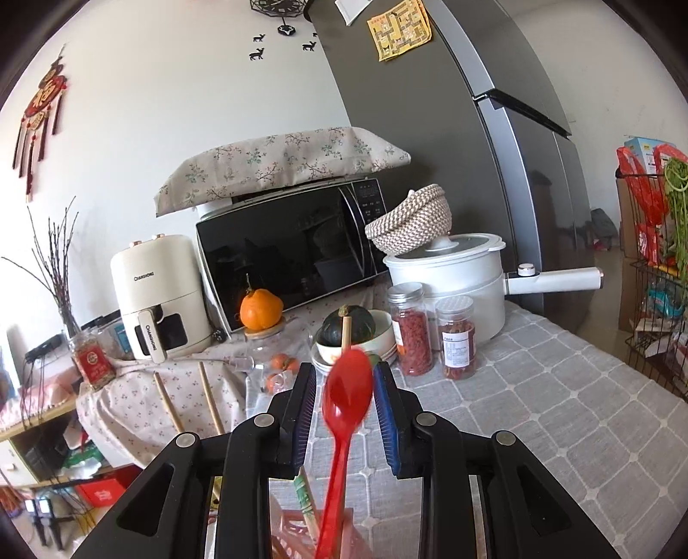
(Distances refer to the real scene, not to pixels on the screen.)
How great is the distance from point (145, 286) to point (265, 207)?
32.0 centimetres

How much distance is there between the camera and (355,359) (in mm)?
117

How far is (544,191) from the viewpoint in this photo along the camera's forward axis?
1.553 ft

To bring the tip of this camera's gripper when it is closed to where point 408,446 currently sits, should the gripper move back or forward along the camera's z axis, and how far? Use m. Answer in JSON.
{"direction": "back", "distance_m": 0.062}

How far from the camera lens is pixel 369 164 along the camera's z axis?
22.34 inches

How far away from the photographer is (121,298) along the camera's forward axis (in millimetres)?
455

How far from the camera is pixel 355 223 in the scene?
0.60 metres

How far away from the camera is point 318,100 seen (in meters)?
0.80

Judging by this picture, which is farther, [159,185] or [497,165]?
[159,185]

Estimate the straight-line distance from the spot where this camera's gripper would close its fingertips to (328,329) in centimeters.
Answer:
34.0

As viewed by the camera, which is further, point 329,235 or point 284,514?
point 329,235

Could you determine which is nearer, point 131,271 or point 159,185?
point 131,271

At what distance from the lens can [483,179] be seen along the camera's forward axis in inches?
20.80

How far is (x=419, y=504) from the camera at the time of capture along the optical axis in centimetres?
19.8

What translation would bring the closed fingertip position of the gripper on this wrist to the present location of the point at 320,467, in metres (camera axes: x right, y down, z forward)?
(-0.032, 0.165, 0.150)

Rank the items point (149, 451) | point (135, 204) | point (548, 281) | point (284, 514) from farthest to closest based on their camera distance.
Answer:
point (135, 204)
point (149, 451)
point (548, 281)
point (284, 514)

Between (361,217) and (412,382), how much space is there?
37.2 centimetres

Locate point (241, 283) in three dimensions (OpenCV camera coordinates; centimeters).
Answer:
(-21.3, -3.9, 51.3)

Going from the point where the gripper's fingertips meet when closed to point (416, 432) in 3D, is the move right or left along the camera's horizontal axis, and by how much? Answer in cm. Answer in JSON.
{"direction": "right", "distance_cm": 2.1}

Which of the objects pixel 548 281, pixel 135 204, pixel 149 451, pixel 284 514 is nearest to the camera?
pixel 284 514

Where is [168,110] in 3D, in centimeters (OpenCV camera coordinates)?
(-62.4, -67.6, 58.6)

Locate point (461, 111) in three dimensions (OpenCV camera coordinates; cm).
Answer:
(28.2, -46.9, 47.8)

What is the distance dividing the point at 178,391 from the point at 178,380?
2.4cm

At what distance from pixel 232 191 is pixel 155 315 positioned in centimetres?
31.2

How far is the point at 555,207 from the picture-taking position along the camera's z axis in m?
0.52

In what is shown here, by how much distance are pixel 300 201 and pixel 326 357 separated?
1.090 ft

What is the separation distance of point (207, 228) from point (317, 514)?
1.659 feet
